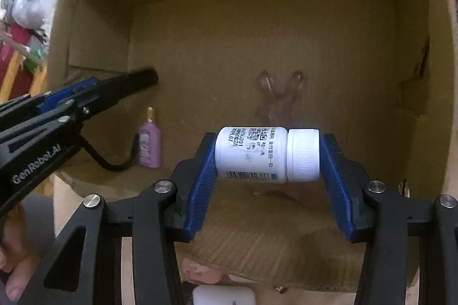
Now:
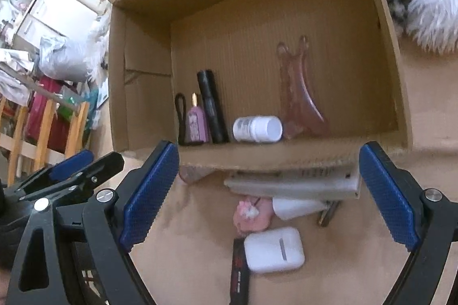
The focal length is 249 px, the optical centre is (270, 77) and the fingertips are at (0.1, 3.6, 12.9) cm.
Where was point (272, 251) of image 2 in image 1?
out of view
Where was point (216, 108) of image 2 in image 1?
[173, 133]
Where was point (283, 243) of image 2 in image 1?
out of view
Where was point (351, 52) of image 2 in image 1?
[357, 107]
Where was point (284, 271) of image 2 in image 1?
out of view
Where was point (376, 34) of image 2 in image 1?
[395, 94]
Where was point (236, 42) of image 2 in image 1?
[210, 53]
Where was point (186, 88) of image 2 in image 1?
[141, 96]
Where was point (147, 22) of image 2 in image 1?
[105, 4]
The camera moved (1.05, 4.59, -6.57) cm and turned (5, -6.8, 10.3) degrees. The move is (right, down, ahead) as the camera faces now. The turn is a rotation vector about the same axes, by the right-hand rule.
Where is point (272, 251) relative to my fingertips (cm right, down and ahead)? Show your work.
In image 1: out of view, so can't triangulate
Depth ≈ 18.0 cm
Right of the camera ≈ 0.1 cm
Down from the camera ≈ 15.3 cm
Offset = (right, down, depth) - fingertips = (0.1, 15.3, 18.0) - (0.1, 3.6, 12.9) = (0.0, 11.7, 5.1) cm
Between the fingers? no
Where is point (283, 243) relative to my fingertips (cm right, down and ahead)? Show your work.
In image 1: out of view, so can't triangulate
Depth ≈ 18.2 cm
Right of the camera ≈ 1.1 cm
Down from the camera ≈ 14.5 cm
Offset = (right, down, depth) - fingertips = (1.1, 14.5, 18.2) - (0.1, 3.6, 12.9) = (1.0, 10.9, 5.3) cm
Between the fingers? no
